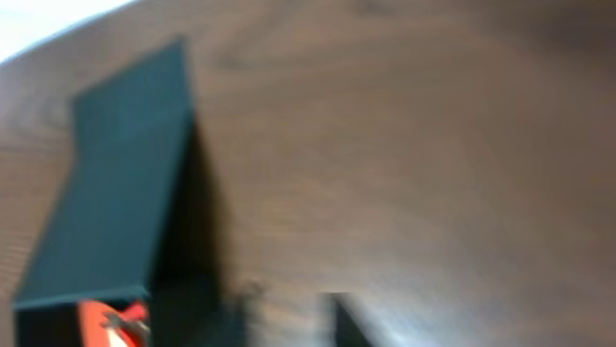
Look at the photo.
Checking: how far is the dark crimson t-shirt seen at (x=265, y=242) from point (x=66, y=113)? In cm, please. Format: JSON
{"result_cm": null}
container visible? Format: JSON
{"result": true}
